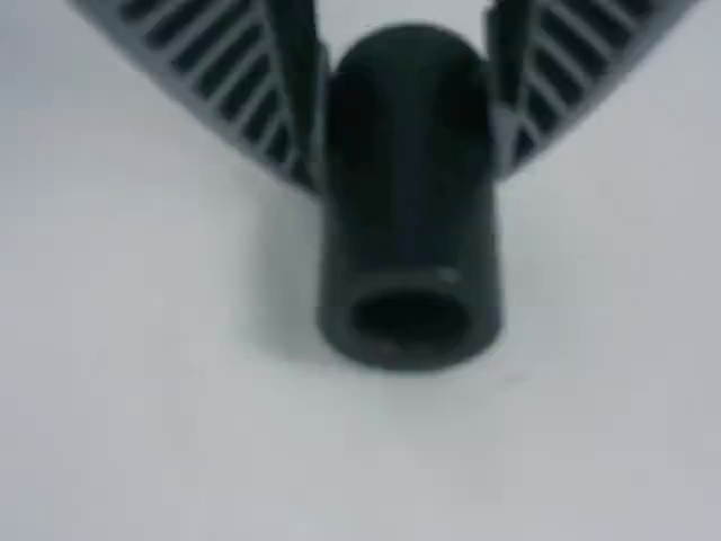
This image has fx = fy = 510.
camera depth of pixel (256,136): 9 centimeters
